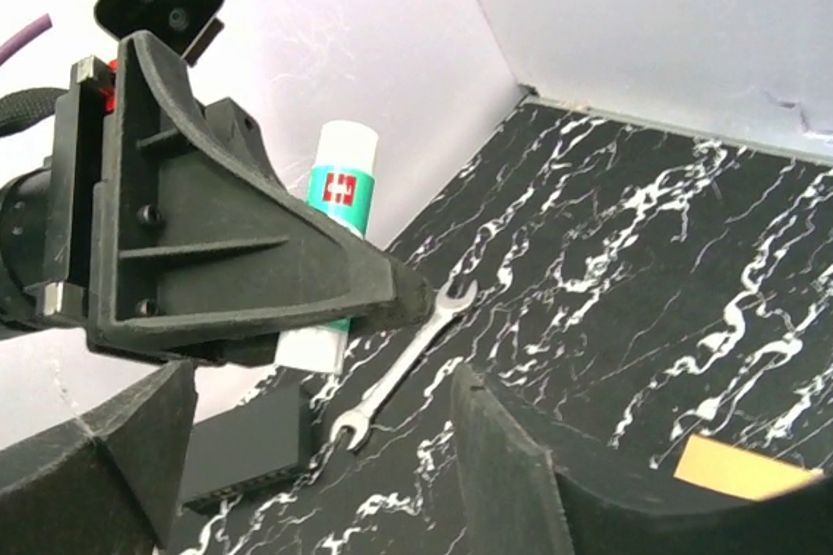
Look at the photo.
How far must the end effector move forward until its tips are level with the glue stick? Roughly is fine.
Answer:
23 mm
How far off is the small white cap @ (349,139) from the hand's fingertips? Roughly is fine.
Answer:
76 mm
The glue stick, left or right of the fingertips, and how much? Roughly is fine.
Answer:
4 mm left
